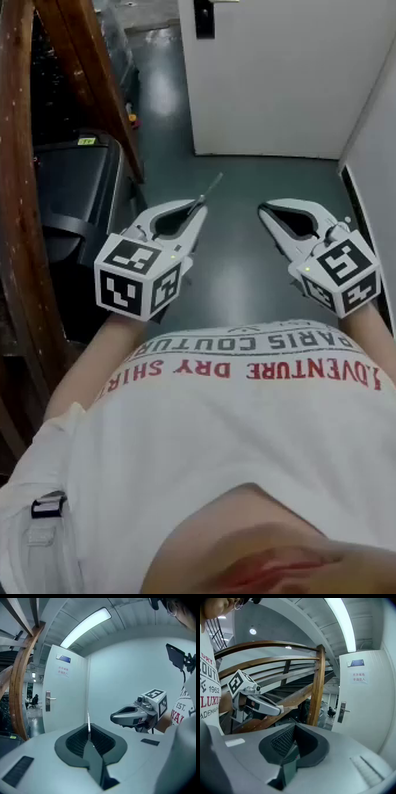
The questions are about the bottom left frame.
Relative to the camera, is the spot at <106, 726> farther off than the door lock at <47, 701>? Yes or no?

yes

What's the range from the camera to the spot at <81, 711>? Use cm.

The spot at <81, 711> lies at roughly 128.4cm from the camera.

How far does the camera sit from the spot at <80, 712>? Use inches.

The depth of the spot at <80, 712> is 49.5in.

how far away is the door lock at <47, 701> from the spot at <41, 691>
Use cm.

The estimated distance from the door lock at <47, 701> to the spot at <41, 691> is 484.9cm.

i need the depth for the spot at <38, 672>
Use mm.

The spot at <38, 672> has a depth from the camera of 2312mm.

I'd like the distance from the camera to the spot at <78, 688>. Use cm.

Measured from the camera, the spot at <78, 688> is 119.5cm away.

